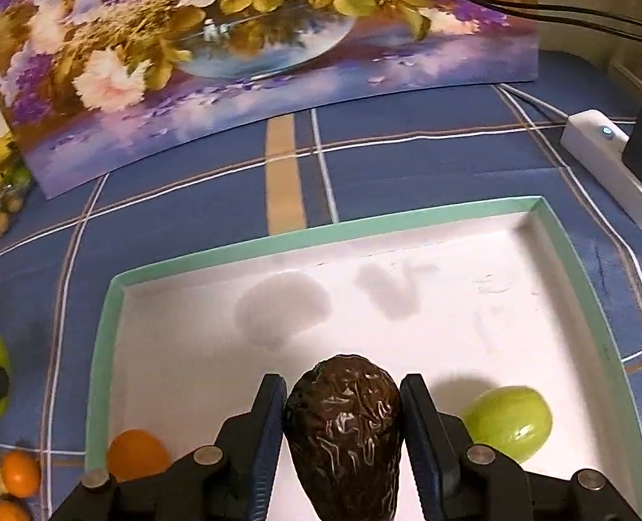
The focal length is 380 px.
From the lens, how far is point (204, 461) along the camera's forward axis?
0.231ft

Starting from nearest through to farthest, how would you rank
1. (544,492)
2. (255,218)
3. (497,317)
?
(544,492) → (497,317) → (255,218)

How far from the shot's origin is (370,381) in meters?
0.10

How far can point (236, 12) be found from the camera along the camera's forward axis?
284 millimetres

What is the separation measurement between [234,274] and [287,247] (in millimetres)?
41

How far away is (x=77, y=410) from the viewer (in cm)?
21.6

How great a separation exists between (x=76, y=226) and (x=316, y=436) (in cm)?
35.1

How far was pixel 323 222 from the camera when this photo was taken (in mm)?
255

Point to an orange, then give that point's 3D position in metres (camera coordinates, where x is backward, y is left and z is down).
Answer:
(137, 454), at (-0.163, 0.098, 0.100)

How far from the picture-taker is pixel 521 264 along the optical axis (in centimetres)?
21.8

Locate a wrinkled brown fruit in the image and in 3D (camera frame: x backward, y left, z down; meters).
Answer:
(346, 459), at (-0.091, -0.006, 0.053)

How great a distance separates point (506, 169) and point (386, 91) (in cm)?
14.9

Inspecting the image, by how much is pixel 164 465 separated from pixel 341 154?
0.846ft

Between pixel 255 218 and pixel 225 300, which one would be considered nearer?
pixel 225 300

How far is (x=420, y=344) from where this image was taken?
0.20m

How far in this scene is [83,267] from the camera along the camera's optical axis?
291 mm

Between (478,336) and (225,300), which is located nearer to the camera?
(478,336)

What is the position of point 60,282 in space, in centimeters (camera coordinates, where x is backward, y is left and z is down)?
(-28.8, 24.0, 1.5)

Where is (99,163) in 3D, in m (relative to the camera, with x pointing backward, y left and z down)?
(-0.363, 0.248, -0.112)
